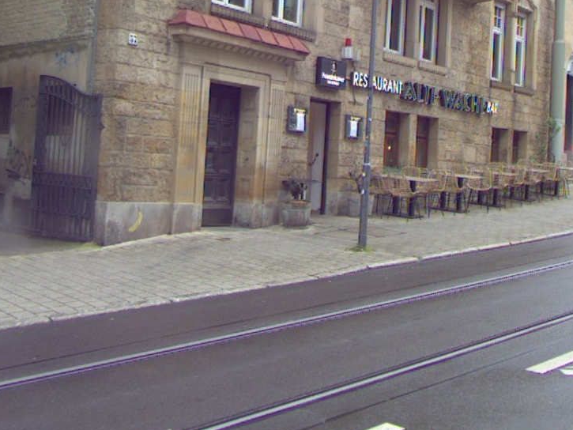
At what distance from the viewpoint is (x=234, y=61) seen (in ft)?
40.3

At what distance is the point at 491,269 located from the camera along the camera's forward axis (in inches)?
371

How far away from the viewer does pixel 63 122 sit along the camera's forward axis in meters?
11.2

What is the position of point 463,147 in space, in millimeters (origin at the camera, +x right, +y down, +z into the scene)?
(4265, -1597, 19117)

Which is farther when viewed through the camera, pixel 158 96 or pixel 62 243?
pixel 158 96

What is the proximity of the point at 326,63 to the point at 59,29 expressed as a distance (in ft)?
16.6

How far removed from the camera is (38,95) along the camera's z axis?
37.8 feet

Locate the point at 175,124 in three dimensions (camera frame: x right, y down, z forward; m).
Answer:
(-1.65, -1.30, 11.47)

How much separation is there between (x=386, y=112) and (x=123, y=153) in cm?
794

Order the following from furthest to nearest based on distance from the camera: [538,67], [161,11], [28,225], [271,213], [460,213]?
[538,67], [460,213], [271,213], [28,225], [161,11]

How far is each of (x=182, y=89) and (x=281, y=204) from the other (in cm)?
269

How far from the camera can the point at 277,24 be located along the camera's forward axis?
1316 cm

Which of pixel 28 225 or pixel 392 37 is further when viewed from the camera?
pixel 392 37

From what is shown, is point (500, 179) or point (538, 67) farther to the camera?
point (538, 67)

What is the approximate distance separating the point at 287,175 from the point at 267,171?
0.33 meters

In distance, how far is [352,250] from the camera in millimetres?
10602

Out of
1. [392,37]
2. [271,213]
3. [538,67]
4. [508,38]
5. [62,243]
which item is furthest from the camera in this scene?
[538,67]

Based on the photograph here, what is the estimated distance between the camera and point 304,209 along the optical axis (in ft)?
43.3

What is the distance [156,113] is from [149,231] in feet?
5.43

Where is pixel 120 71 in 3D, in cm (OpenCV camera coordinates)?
(-231, -191, 1058)

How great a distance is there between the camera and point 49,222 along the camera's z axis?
448 inches

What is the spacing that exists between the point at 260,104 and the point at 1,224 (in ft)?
15.3

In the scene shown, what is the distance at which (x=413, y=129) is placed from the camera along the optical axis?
702 inches
